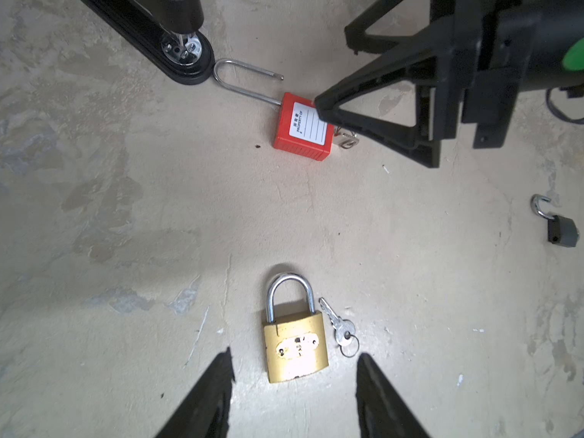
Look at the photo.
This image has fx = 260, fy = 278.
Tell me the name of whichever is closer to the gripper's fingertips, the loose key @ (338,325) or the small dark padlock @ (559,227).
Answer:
The loose key
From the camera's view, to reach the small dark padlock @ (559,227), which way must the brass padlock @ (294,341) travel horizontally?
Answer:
Right
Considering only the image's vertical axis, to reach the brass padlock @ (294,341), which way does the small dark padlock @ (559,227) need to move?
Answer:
Down
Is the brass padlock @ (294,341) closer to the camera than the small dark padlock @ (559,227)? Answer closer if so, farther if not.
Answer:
Closer
